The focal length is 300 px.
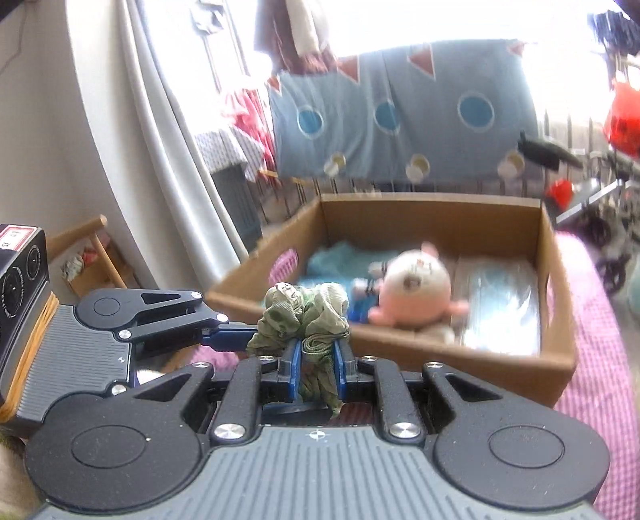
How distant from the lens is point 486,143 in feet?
4.522

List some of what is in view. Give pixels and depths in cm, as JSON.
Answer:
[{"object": "box", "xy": [460, 360], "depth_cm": 18.1}, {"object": "scrunchie", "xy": [303, 316], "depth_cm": 14.3}]

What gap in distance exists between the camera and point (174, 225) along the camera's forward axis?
3.866 ft

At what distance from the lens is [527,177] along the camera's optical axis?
1355 mm

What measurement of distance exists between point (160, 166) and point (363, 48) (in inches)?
51.76

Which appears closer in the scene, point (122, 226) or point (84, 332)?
point (84, 332)

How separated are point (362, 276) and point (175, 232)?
1032 mm

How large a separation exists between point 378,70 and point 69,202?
1.810 metres

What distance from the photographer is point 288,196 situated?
2199mm

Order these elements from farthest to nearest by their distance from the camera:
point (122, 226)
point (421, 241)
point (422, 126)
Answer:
point (422, 126)
point (122, 226)
point (421, 241)

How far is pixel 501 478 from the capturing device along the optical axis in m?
0.037

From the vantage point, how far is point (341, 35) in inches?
58.55

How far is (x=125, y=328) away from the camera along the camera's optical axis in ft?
0.445

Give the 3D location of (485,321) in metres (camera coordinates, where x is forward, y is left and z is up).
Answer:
(0.304, -0.192, -0.070)

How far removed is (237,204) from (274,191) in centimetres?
61.3

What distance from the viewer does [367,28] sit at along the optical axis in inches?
54.99

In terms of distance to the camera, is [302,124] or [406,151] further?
[302,124]

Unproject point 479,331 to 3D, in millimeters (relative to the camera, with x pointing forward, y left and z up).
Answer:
(298, -180, -79)
